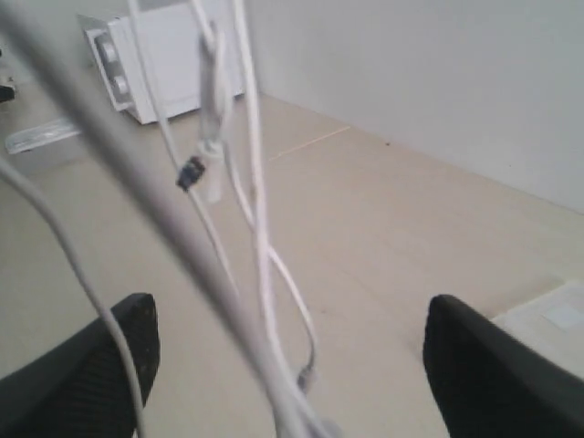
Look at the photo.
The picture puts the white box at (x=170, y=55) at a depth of 1072 millimetres.
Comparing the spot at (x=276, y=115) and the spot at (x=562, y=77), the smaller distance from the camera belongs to the spot at (x=562, y=77).
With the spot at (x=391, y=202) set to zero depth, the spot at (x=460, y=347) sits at -565 millimetres.
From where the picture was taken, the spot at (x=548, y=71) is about 532 millimetres away.
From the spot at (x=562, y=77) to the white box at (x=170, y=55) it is 838 millimetres.
